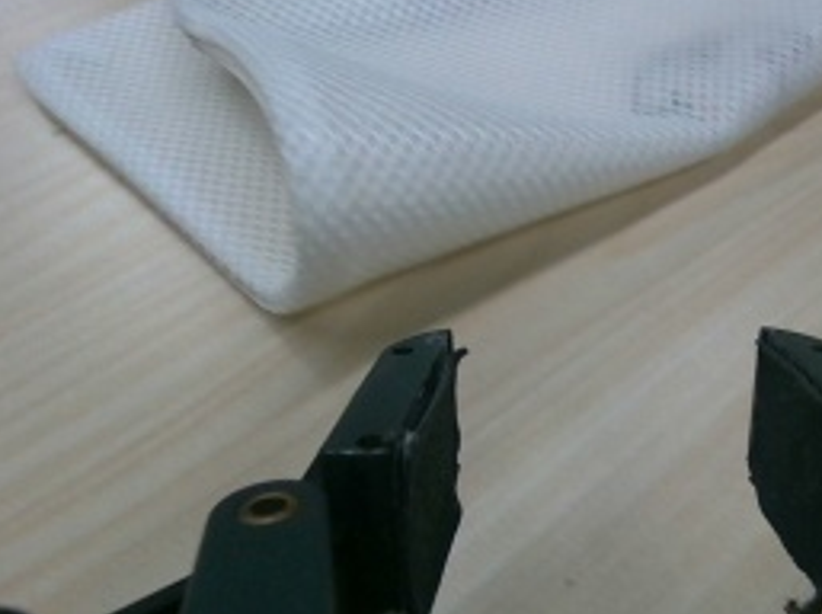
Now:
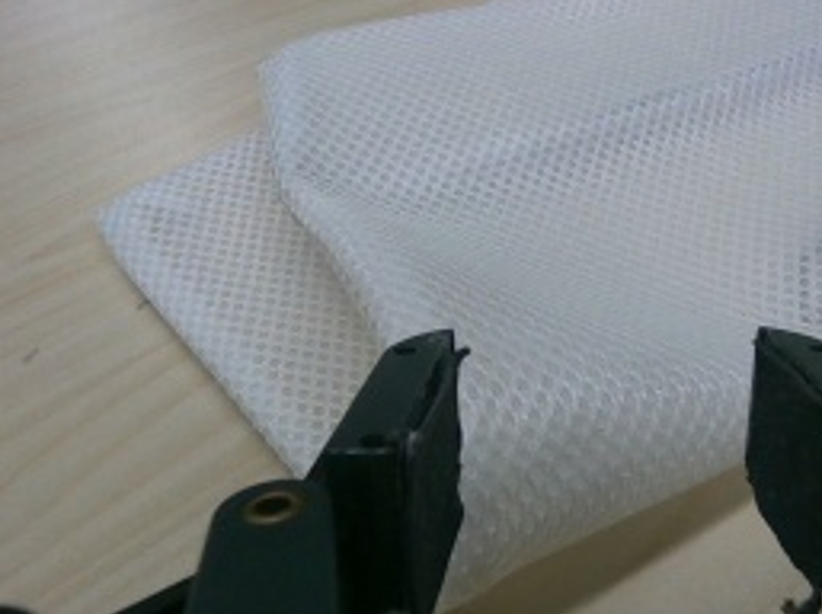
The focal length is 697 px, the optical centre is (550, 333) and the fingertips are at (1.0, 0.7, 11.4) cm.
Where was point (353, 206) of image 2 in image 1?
[253, 27]
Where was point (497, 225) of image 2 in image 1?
[381, 49]
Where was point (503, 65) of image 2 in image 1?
out of view
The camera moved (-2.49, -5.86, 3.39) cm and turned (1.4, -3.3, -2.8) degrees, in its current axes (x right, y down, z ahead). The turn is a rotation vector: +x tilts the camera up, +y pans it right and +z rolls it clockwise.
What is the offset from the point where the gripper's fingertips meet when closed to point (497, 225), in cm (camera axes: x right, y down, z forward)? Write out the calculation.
Match in image 1: (381, 49)
Lens distortion: small
Without the rotation = (381, 49) rotated by (-1.4, 3.3, 2.8) degrees = (438, 65)
Parallax in y = 65 - 225 = -160 px
Pixels from centre = 65 - 333 = -268 px
Depth = (focal length · move down - pixels from centre · move ahead) / parallax = (697 · (-5.86) - (-268) · 3.39) / (-160) = (-4084.42 - (-908.52)) / (-160) = -3175.9 / (-160) = 19.8 cm
Right of the camera = (x - centre x) · depth / focal length = (497 - 550) · 19.8 / 697 = -1.5 cm
Down from the camera = (y - centre y) · depth / focal length = (225 - 333) · 19.8 / 697 = -3.1 cm
Offset = (right, down, depth) - fingertips = (-1.5, -3.1, 19.8) - (1.0, 0.7, 11.4) = (-2.5, -3.8, 8.4) cm
Would the fingertips close on that exact spot? no
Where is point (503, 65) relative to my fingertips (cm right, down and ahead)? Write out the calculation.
Match in image 1: out of view, so can't triangulate
Depth ≈ 24.1 cm
Right of the camera = (x - centre x) · depth / focal length = (503 - 550) · 24.1 / 697 = -1.6 cm
Down from the camera = (y - centre y) · depth / focal length = (65 - 333) · 24.1 / 697 = -9.3 cm
Offset = (right, down, depth) - fingertips = (-1.6, -9.3, 24.1) - (1.0, 0.7, 11.4) = (-2.6, -10.0, 12.7) cm
Would the fingertips close on that exact spot? no
